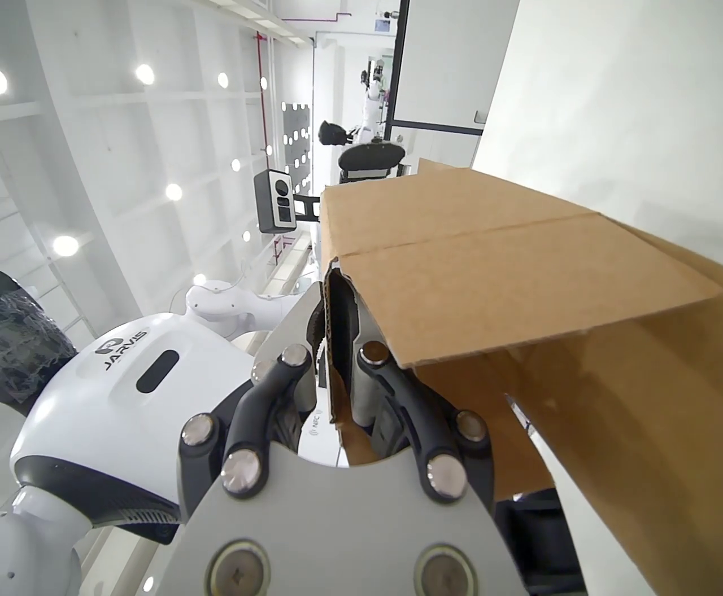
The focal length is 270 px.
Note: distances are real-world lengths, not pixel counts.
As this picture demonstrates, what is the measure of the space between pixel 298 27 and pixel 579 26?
7333 mm

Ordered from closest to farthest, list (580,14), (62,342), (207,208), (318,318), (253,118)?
(318,318), (580,14), (62,342), (207,208), (253,118)

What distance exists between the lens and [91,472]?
273mm

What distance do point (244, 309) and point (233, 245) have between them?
5548 millimetres

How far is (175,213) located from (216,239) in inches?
35.38

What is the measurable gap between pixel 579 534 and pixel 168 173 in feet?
18.20

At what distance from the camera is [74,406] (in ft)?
0.98

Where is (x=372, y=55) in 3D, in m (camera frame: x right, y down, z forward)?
(0.424, -4.720, 5.231)

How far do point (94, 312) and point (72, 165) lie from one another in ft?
6.20

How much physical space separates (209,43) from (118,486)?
6.66 m

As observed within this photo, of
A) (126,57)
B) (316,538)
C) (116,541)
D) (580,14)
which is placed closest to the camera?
(316,538)

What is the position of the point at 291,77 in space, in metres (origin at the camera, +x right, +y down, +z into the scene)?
(-1.353, -4.807, 5.946)

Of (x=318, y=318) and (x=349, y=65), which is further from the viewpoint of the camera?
(x=349, y=65)

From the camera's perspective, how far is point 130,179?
3751 millimetres

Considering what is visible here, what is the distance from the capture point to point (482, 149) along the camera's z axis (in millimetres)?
567

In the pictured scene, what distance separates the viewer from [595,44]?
0.818ft

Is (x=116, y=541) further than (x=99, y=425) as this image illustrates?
Yes

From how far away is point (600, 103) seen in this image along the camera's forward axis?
0.24 meters

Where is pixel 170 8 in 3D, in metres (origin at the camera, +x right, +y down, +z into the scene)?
(-2.794, -4.376, 3.776)

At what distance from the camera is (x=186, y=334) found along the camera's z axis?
41.2 centimetres

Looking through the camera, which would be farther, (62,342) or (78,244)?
(78,244)

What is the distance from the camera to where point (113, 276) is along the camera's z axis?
3651mm

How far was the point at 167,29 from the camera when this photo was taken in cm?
383.7
